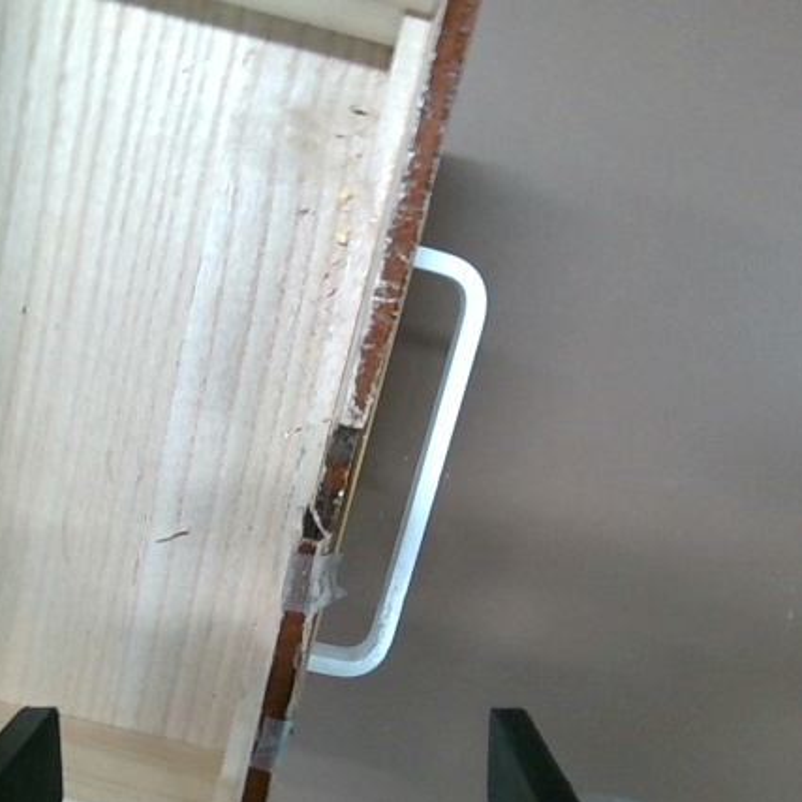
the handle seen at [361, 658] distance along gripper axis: 4.7 inches.
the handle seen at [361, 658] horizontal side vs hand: Right.
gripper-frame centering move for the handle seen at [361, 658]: 1.0 inches to the right and 1.0 inches down.
